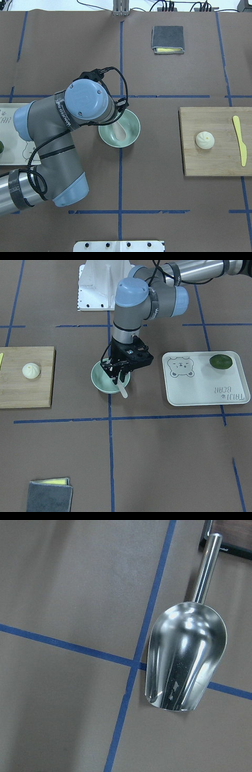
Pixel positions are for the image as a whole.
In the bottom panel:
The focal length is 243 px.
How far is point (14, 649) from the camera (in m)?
0.346
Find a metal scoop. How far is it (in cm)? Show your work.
Position in the image: (185, 656)
Edges: (166, 610), (227, 640)
Size in pixels = sqrt((227 - 166)^2 + (640 - 610)^2) = 68 px
Real size: about 8.5 cm
Depth = focal length * real size / size in pixels = 243 * 8.5 / 68 = 30.4 cm
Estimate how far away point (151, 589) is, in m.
0.360
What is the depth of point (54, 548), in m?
0.366
